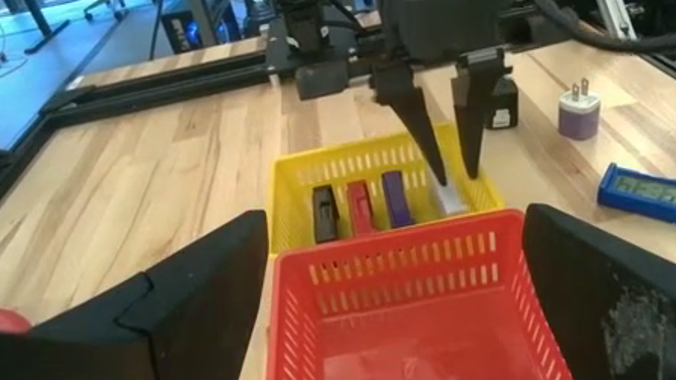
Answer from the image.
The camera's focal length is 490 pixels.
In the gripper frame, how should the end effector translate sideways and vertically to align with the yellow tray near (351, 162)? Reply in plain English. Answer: The sideways and vertical offset from the gripper's axis to the yellow tray near (351, 162) is 0.6 inches left and 3.9 inches down.
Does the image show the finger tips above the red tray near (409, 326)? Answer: Yes.
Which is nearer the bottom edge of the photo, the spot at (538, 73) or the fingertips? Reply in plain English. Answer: The fingertips are closer to the bottom edge than the spot at (538, 73).
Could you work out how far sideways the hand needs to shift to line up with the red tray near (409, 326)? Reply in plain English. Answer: The off-center distance of the red tray near (409, 326) from the gripper centerline is 0.9 inches right.
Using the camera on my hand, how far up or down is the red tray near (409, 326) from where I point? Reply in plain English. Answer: In the end effector frame, the vertical misalignment between the approach axis and the red tray near (409, 326) is 6.3 inches down.
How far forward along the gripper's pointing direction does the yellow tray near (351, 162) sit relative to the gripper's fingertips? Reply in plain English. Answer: Along where the gripper points, the separation between its tips and the yellow tray near (351, 162) is 10.7 inches.
